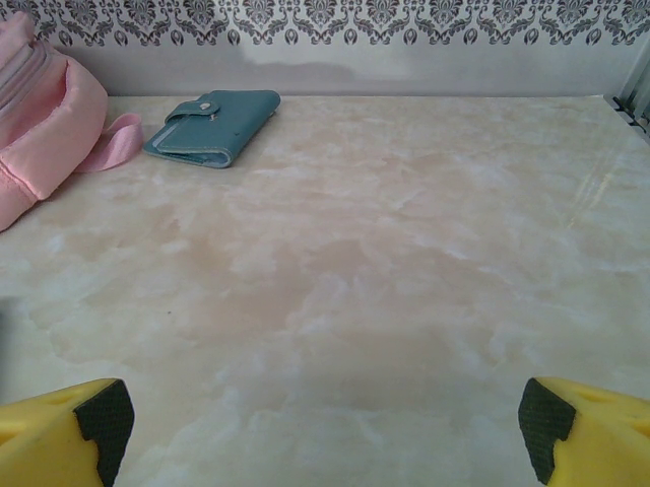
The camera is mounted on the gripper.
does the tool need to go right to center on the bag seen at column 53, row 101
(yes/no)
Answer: No.
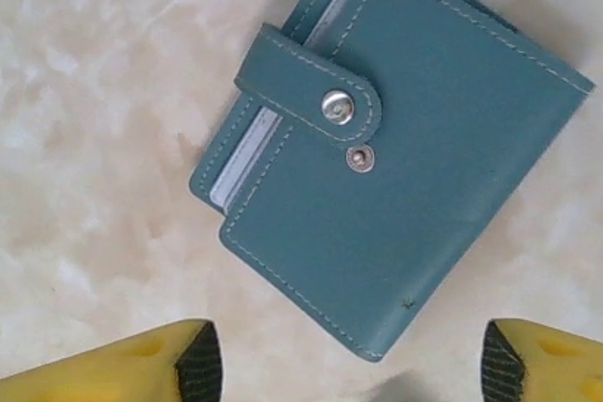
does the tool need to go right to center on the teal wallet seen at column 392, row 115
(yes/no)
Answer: Yes.
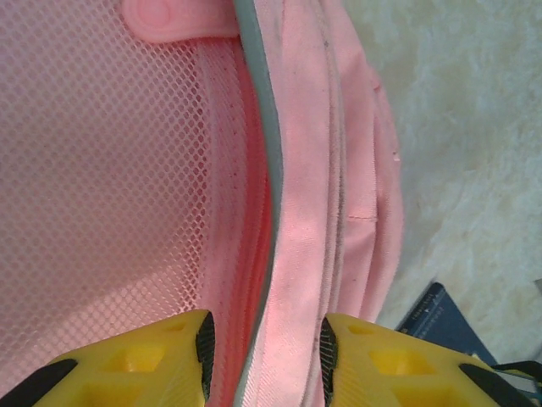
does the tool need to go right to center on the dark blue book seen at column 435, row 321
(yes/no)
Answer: Yes.
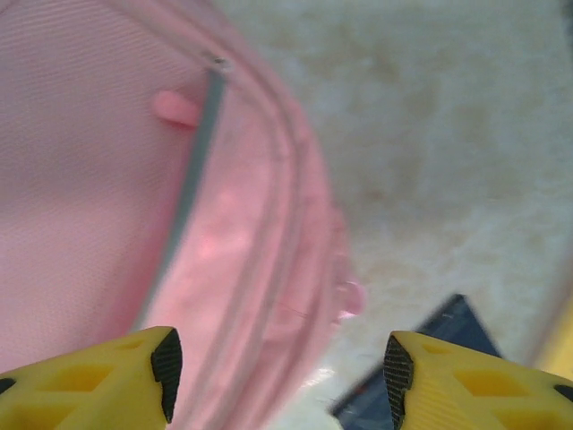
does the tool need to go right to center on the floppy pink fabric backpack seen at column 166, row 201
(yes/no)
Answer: No.
